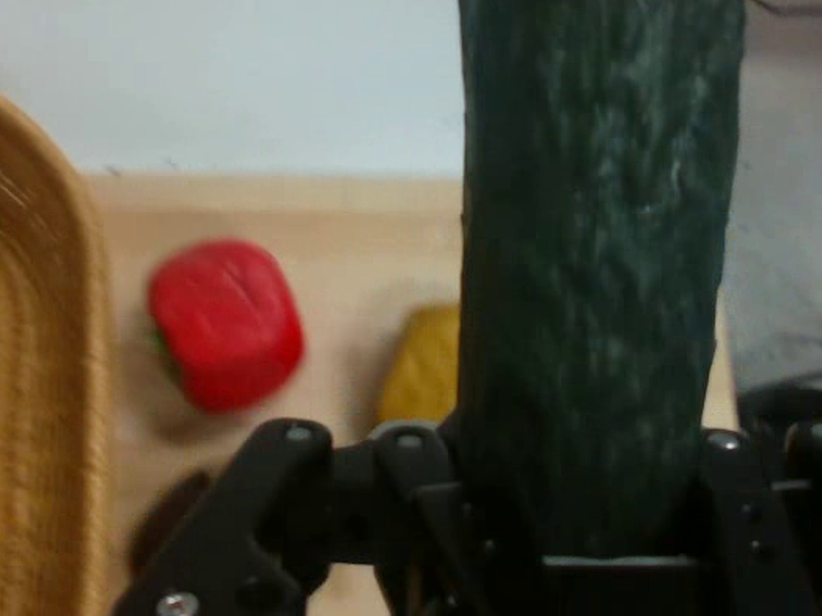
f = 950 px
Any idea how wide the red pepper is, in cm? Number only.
5.8

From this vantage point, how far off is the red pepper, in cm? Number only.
41.3

